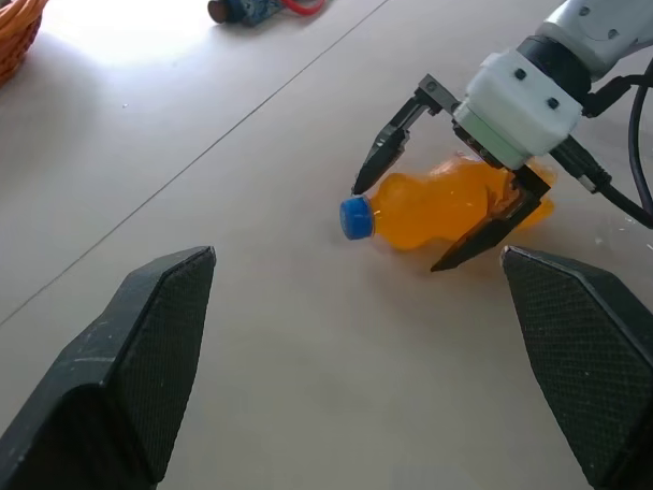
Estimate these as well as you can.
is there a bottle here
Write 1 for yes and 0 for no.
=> 1
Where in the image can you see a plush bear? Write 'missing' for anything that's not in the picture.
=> missing
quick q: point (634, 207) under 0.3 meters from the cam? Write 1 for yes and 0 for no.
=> 1
